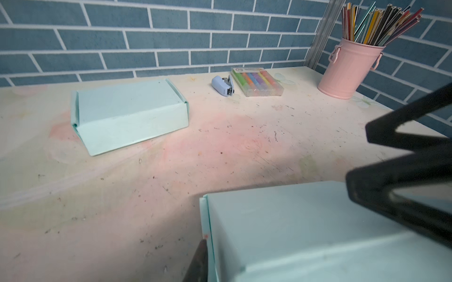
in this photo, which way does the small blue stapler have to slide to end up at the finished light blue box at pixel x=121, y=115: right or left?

Left

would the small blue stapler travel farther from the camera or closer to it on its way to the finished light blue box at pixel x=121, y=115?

Closer

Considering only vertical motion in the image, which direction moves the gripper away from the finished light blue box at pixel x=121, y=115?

Down

